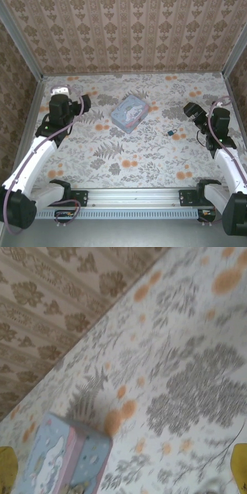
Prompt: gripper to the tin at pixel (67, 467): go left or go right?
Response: Hmm, left.

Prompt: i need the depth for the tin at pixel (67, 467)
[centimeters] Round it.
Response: 30 cm or so.

